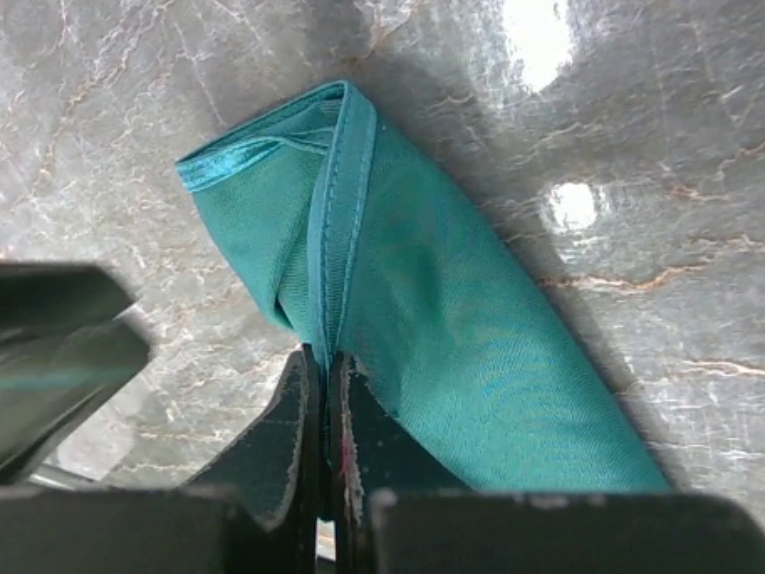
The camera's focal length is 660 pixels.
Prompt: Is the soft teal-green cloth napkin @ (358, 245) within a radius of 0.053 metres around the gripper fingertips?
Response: yes

